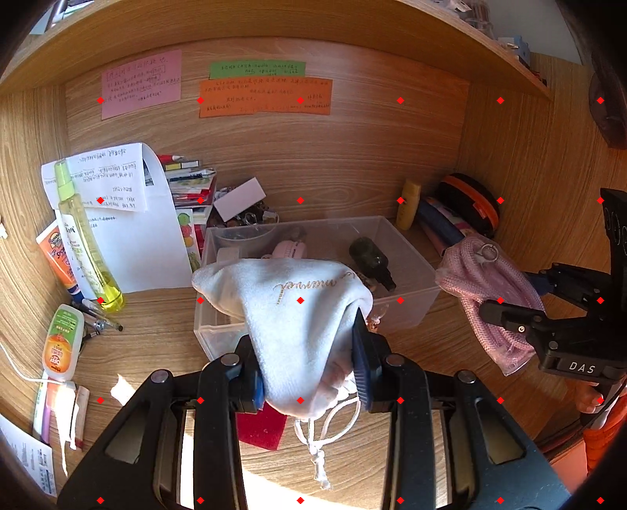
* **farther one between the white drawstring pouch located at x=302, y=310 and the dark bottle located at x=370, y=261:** the dark bottle
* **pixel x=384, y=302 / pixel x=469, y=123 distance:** 46 cm
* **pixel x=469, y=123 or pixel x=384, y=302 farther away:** pixel x=469, y=123
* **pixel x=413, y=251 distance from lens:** 29 cm
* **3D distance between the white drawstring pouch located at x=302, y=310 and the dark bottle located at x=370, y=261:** 24 cm
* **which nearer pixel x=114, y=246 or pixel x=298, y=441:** pixel x=298, y=441
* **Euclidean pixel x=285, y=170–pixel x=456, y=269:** 32 cm
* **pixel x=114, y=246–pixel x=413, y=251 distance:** 40 cm
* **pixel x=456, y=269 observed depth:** 16 cm
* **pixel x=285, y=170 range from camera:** 39 cm
